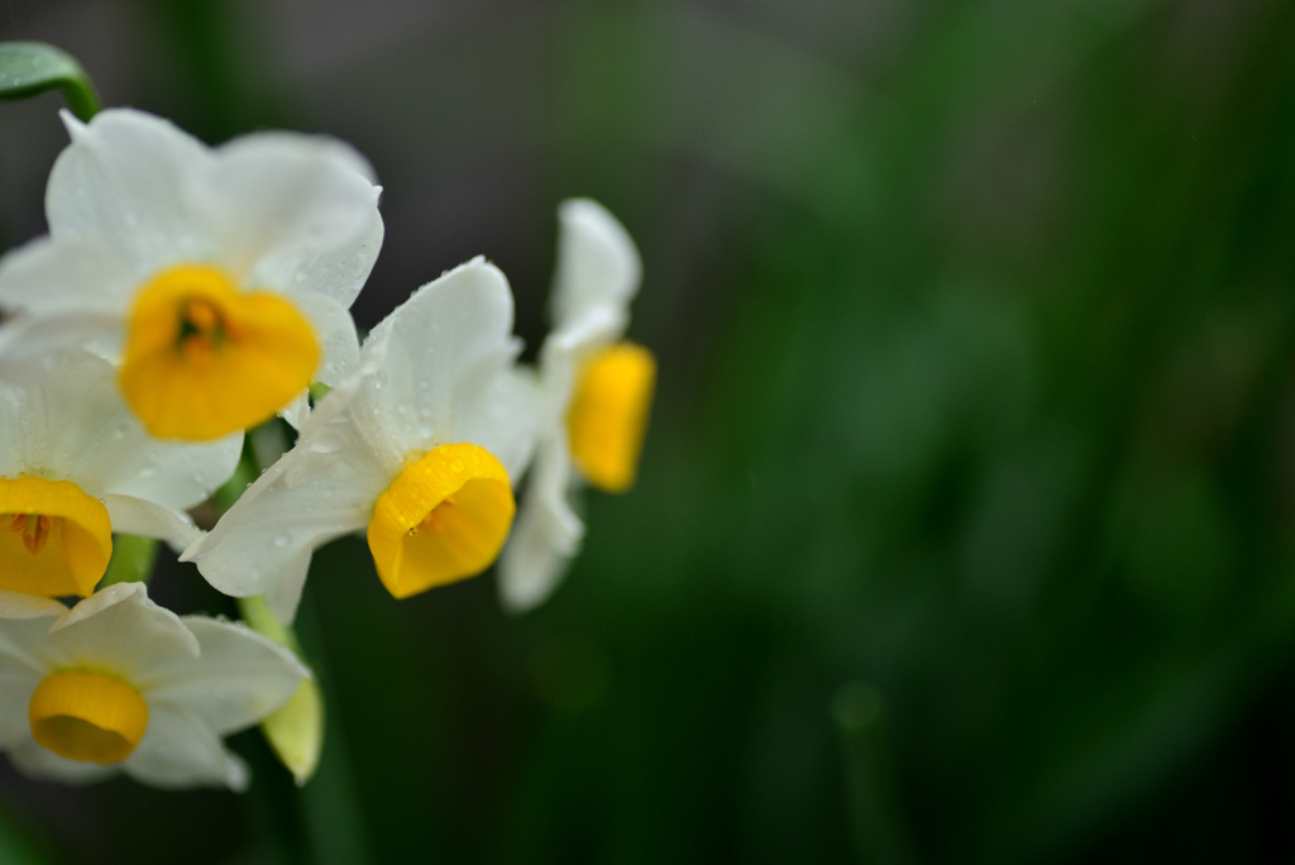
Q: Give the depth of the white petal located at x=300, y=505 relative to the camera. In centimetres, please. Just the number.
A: 8.6
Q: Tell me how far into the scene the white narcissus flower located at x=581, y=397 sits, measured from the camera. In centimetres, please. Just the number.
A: 11.8
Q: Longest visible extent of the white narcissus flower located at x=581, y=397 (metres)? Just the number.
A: 0.034
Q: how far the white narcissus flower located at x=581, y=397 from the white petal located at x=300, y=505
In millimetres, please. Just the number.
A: 37
